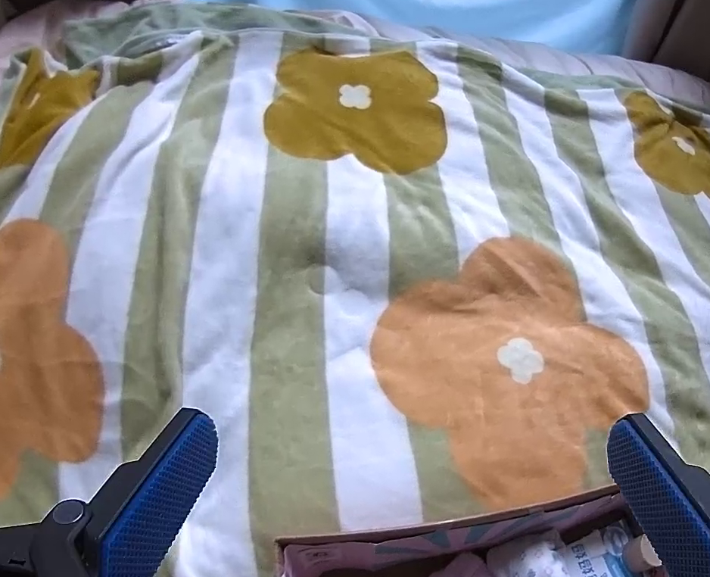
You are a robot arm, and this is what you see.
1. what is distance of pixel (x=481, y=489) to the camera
36 cm
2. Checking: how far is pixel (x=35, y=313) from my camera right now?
37 cm
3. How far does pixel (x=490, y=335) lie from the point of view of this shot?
45 cm
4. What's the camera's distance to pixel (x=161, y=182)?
47 cm
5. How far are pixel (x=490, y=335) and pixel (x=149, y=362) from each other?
33 cm
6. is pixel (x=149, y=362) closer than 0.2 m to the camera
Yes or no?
no
